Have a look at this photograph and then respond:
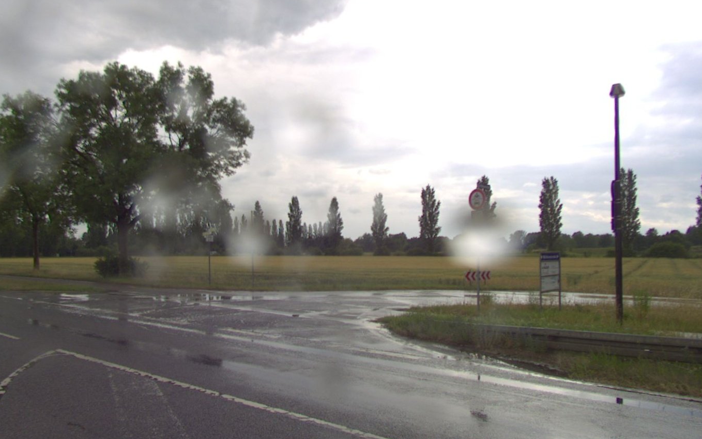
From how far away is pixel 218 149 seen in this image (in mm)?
30656

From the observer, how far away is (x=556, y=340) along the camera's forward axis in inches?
332

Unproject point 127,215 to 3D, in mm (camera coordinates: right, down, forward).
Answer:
(-13558, -222, 30138)

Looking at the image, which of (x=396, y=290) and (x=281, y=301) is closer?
(x=281, y=301)

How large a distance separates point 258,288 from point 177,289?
5.26m

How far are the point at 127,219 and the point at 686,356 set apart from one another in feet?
98.1

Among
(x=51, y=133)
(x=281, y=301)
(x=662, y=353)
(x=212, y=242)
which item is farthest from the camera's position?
(x=51, y=133)

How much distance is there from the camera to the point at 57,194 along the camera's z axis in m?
31.7

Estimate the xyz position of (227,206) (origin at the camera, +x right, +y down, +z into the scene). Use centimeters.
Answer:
(-693, -70, 2837)

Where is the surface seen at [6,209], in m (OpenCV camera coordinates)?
(-23.98, -0.74, 33.69)

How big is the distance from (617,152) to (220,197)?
20883mm

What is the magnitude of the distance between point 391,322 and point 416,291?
578 inches

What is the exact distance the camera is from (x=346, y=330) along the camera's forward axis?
10587 millimetres

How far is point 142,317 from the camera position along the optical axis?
12836 mm

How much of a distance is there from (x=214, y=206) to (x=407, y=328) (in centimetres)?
1886

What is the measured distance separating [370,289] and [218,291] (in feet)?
25.3

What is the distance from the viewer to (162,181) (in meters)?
25.4

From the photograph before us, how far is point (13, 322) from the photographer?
1033 centimetres

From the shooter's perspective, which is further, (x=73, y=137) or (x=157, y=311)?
(x=73, y=137)

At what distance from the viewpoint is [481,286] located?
31.2 meters

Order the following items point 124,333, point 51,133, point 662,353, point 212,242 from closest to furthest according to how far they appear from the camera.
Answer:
1. point 662,353
2. point 124,333
3. point 212,242
4. point 51,133

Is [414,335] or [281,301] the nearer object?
[414,335]

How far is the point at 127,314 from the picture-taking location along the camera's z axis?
42.7 ft
